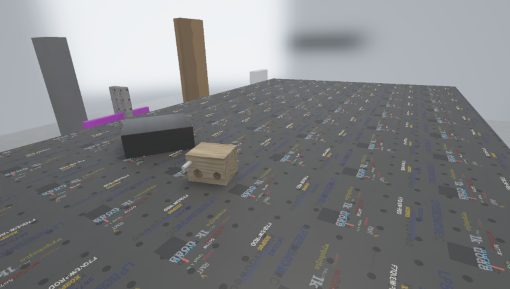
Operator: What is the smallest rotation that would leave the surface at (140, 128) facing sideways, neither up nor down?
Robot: 90 degrees
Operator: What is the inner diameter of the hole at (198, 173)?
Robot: 2 centimetres
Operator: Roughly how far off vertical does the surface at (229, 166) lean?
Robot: 0 degrees
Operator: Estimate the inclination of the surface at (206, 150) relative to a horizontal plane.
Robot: 0 degrees
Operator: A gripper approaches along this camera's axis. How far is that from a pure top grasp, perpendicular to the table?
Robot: 69 degrees
